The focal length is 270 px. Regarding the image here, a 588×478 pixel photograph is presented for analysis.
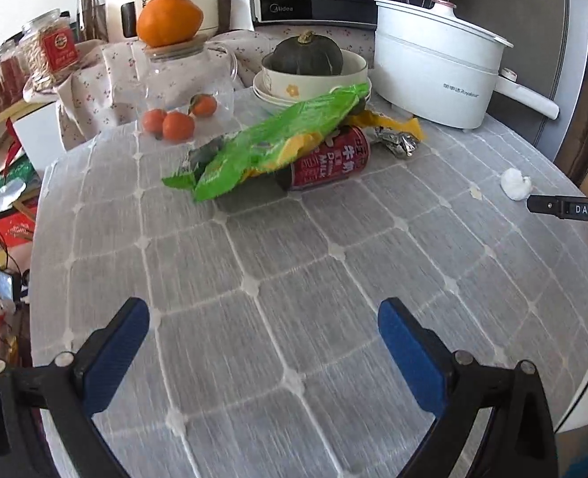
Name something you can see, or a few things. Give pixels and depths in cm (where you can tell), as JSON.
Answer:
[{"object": "green snack bag", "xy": [270, 143]}, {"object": "glass jar", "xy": [186, 77]}, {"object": "red milk can", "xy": [328, 158], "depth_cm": 22.3}, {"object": "yellow wrapper", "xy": [401, 124]}, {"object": "dark squash", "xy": [309, 57], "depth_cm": 28.3}]

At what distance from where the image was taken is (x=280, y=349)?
152 mm

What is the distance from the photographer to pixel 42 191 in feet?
0.750

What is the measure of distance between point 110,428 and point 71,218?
0.199 meters

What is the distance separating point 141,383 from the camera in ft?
0.407

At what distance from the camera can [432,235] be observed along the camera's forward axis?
21.8 cm

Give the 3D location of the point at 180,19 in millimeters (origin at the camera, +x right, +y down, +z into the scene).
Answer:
(-113, -233, 201)

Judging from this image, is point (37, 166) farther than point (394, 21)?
Yes

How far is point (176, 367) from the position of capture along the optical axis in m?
0.135

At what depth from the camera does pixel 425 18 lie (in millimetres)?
235

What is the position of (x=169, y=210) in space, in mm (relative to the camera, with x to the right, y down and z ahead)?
(-109, -24, 220)

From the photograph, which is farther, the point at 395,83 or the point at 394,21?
the point at 395,83

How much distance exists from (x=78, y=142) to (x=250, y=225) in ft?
1.349

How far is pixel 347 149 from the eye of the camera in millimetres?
228

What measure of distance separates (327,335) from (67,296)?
19.1 centimetres

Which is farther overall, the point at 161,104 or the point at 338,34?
the point at 338,34

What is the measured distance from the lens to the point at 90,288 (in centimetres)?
15.9

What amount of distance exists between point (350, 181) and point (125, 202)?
0.715 ft
